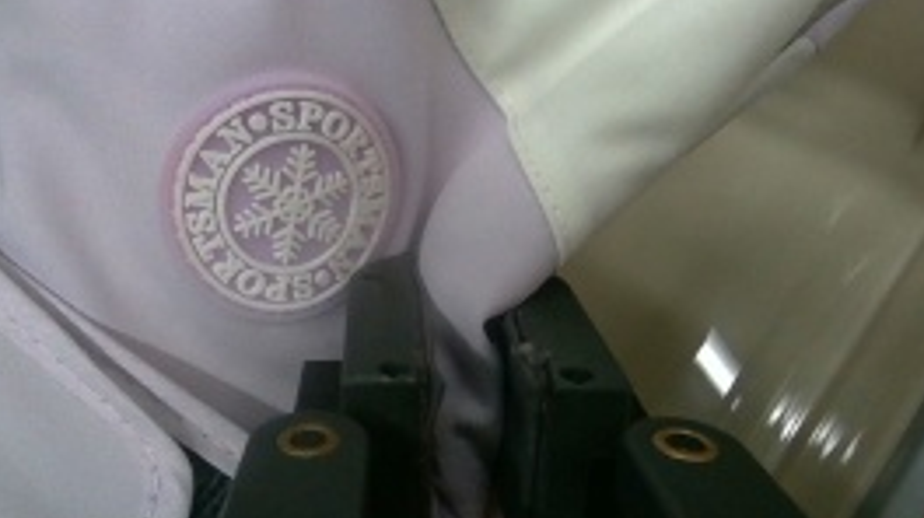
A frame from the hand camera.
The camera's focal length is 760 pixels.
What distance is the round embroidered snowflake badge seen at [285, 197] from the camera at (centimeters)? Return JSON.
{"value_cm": 8.7}
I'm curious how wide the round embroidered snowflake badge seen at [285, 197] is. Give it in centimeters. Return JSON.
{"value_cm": 2.5}
